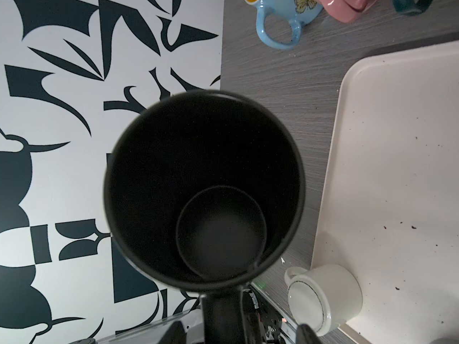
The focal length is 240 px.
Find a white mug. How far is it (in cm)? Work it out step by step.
Position in the image: (324, 300)
Opposite edges: (288, 304), (361, 293)
Size in pixels = √((361 − 288)² + (304 − 293)²) = 74 px
Physical size ≈ 11.1 cm
Depth = focal length × physical size / size in pixels = 240 × 11.1 / 74 = 36.0 cm
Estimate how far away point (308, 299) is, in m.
0.35
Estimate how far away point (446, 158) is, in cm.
27.1
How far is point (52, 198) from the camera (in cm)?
58.7
